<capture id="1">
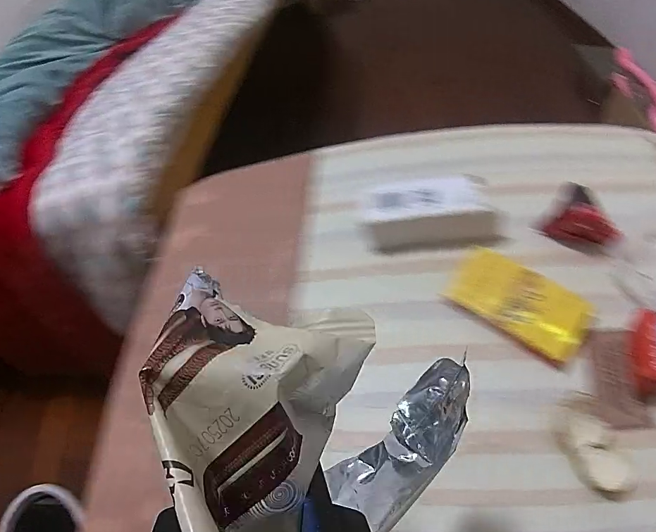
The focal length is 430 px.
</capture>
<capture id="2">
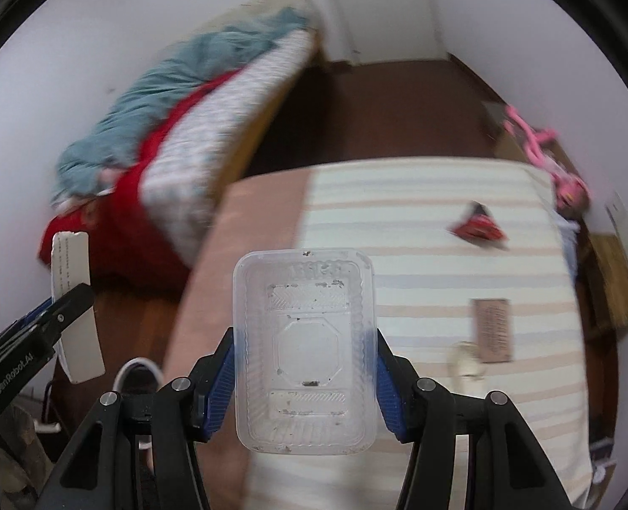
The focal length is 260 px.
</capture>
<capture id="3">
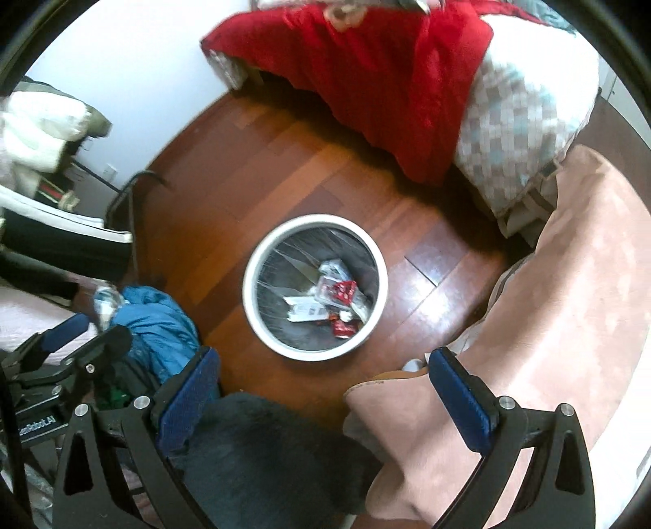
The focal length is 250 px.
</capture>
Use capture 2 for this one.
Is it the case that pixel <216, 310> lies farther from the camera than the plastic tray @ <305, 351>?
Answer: yes
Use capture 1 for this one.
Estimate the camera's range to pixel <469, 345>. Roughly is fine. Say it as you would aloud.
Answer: two hundred eighty-eight millimetres
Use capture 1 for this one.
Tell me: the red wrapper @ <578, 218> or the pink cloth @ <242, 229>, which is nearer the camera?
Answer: the red wrapper
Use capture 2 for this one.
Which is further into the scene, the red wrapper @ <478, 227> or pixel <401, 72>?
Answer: pixel <401, 72>
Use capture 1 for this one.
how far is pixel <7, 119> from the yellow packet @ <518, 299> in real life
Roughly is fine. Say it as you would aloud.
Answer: one thousand sixty-five millimetres
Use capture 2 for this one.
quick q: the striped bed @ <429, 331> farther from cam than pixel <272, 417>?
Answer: yes
